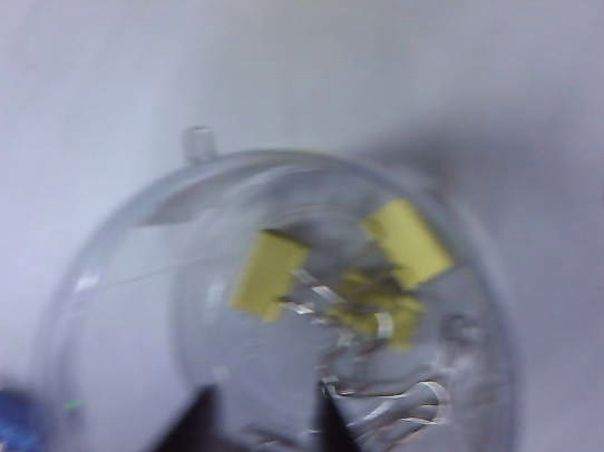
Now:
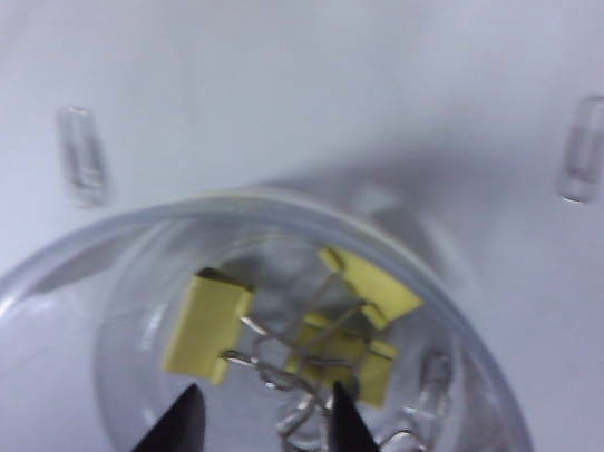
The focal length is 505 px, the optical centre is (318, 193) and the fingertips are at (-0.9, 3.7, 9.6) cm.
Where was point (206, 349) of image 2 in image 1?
[265, 292]
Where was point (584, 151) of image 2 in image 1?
out of view
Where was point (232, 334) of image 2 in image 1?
[286, 282]
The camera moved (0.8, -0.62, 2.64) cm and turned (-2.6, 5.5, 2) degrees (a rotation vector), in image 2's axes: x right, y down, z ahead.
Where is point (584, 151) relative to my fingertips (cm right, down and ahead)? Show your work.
Match in image 1: out of view, so can't triangulate
Depth ≈ 13.4 cm
Right of the camera = (x - centre x) · depth / focal length = (584 - 318) · 13.4 / 505 = 7.1 cm
Down from the camera = (y - centre y) · depth / focal length = (151 - 193) · 13.4 / 505 = -1.1 cm
From the fingertips = (right, down, depth) - fingertips = (7.1, -1.1, 13.4) - (-0.9, 3.7, 9.6) = (8.0, -4.8, 3.8) cm
Between the fingers? no
